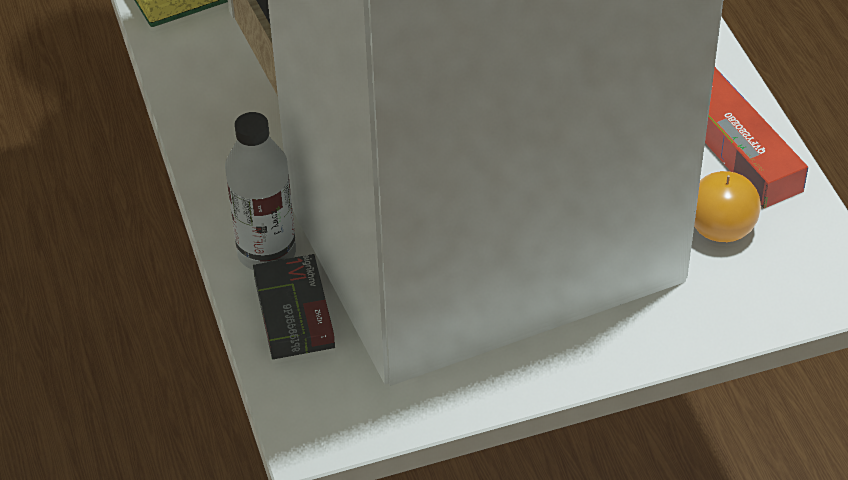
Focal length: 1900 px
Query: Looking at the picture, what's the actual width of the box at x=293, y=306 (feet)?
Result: 0.2 feet
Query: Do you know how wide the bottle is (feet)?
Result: 0.2 feet
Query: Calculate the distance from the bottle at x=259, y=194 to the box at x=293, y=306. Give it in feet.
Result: 0.4 feet
